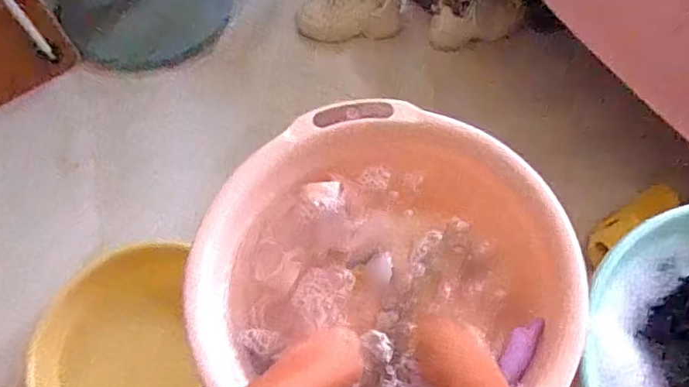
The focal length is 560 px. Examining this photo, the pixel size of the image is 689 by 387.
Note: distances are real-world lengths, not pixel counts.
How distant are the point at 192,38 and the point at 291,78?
0.864 ft

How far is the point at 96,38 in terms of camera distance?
1337 millimetres

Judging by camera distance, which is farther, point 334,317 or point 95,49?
point 95,49

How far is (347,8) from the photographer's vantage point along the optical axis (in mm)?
1350

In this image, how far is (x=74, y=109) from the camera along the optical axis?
4.284ft

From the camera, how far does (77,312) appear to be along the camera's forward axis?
3.181 feet

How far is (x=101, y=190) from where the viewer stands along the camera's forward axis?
1.298 m

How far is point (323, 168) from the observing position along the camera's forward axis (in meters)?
0.605

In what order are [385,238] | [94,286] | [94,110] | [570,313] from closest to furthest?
[570,313]
[385,238]
[94,286]
[94,110]

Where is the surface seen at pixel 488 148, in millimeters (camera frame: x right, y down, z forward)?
(152, -46, 578)

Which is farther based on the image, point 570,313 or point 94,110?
point 94,110

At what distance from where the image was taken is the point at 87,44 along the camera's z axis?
4.383ft

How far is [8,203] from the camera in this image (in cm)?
126.9

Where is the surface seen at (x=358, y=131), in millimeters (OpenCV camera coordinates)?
(16, -63, 590)

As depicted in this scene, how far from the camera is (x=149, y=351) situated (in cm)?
104.7

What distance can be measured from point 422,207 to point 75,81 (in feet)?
3.374

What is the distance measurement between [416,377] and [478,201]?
7.70 inches

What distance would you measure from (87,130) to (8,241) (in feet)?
0.947

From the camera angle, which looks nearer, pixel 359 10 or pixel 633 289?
pixel 633 289

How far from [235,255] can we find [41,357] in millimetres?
575

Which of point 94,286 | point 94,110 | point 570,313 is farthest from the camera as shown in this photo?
point 94,110

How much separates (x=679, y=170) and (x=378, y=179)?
0.783 m

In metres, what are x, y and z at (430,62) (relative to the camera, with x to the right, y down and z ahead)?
(0.212, -0.315, 1.365)
